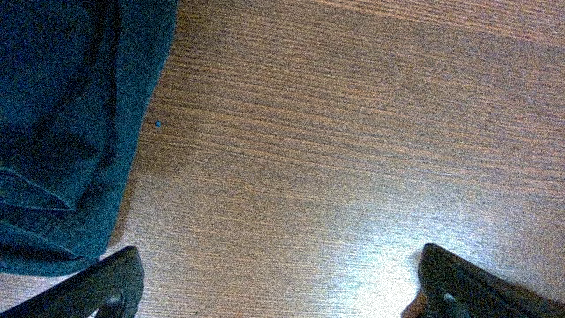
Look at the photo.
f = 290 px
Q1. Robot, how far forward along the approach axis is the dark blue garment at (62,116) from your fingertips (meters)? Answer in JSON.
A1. {"value_m": 0.059}

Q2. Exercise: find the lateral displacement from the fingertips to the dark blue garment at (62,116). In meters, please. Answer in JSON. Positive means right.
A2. {"right_m": -0.104}

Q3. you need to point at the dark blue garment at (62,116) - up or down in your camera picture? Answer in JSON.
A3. {"value": "up"}

